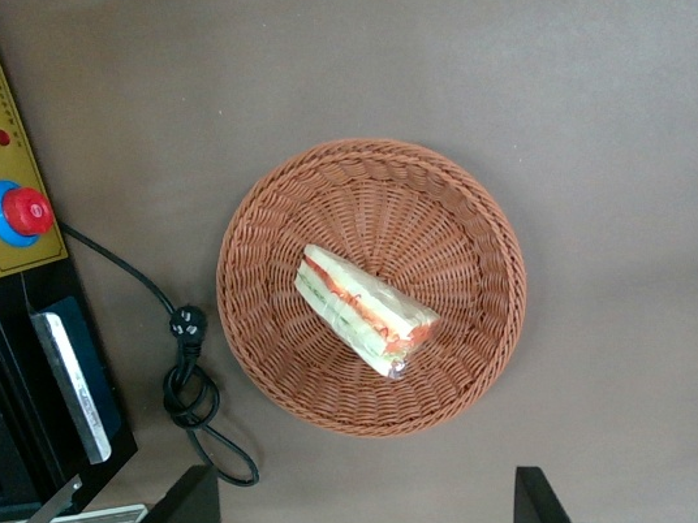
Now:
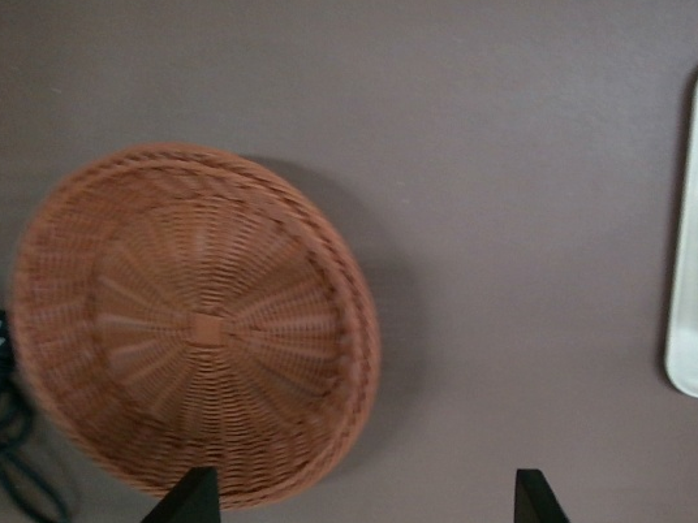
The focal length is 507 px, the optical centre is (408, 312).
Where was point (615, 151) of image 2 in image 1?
[683, 95]
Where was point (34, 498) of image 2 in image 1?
[225, 462]
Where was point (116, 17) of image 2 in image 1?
[270, 45]
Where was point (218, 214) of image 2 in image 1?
[371, 193]
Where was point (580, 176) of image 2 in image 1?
[657, 119]
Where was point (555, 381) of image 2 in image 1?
[651, 287]
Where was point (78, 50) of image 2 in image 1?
[239, 76]
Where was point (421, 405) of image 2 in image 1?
[546, 324]
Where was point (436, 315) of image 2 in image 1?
[553, 249]
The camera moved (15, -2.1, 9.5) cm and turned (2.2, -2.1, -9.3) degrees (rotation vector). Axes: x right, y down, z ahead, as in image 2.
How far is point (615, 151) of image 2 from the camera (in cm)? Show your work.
Same point in image 1: (683, 95)
Lens distortion: small
With the camera's turn undone = (683, 95) rotated by (-2.2, 2.1, 9.3) degrees = (734, 162)
Disparity in x = 734 − 615 = 119 px
Pixels from centre = 734 − 408 = 326 px
Depth = (focal length × move right − pixels from centre × move ahead) / disparity = (507 × 15 − 326 × 9.5) / 119 = (7605 − 3097) / 119 = 4508 / 119 = 37.9 cm
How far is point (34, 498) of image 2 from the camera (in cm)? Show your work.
Same point in image 1: (225, 462)
Lens distortion: small
With the camera's turn undone = (225, 462) rotated by (-2.2, 2.1, 9.3) degrees = (221, 451)
Disparity in x = 221 − 34 = 187 px
Pixels from centre = 221 − 408 = -187 px
Depth = (focal length × move right − pixels from centre × move ahead) / disparity = (507 × 15 − (-187) × 9.5) / 187 = (7605 − (-1776.5)) / 187 = 9381.5 / 187 = 50.2 cm
